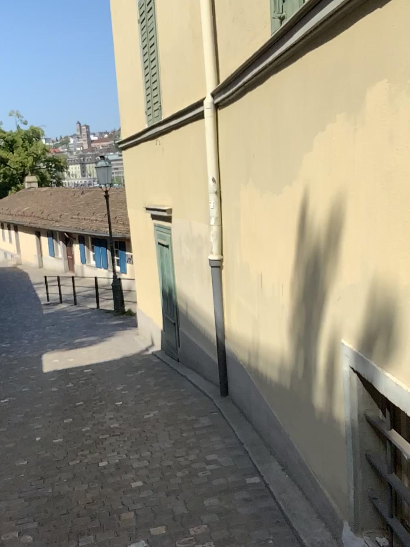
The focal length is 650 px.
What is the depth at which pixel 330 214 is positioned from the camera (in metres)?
2.82

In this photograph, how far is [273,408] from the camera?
4.27m

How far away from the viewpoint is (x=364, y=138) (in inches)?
93.7

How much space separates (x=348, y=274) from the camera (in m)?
2.61

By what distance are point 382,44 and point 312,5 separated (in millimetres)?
796

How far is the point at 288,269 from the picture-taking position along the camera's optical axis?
3586 millimetres

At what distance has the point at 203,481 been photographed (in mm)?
4082

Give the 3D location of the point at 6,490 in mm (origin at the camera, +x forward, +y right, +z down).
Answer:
(4390, -1339, 1463)

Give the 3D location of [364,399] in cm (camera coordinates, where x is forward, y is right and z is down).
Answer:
(262, 65, 52)

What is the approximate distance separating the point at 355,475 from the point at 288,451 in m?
1.32

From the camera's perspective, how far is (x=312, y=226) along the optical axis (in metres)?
3.10

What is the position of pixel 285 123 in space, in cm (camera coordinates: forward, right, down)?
(356, 44, -82)

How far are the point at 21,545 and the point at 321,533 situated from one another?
5.33 ft

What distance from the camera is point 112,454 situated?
16.0ft

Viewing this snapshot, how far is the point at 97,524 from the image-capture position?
363cm
